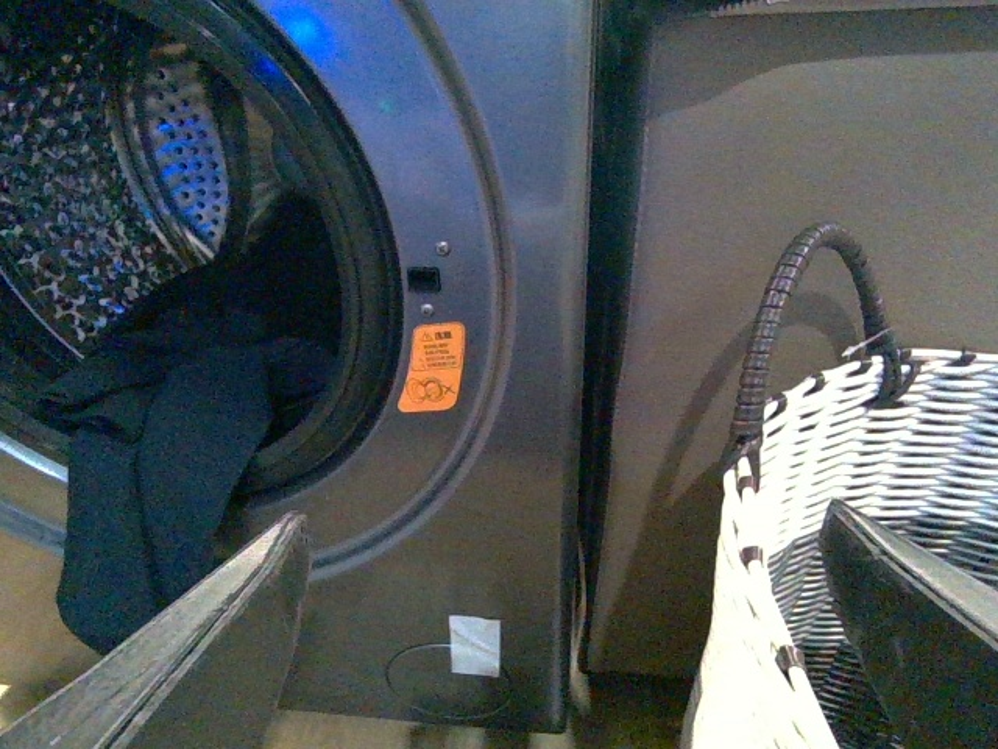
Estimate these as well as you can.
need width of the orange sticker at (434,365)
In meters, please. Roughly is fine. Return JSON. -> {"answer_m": 0.03}
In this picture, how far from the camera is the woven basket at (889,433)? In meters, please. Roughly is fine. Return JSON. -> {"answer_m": 0.36}
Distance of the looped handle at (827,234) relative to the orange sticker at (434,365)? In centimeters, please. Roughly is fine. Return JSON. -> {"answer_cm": 22}
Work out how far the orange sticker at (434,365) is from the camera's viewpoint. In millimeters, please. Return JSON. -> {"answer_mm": 372}
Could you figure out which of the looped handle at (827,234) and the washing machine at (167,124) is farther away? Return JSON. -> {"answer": "washing machine"}
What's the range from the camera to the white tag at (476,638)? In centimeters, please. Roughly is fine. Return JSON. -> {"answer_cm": 50}
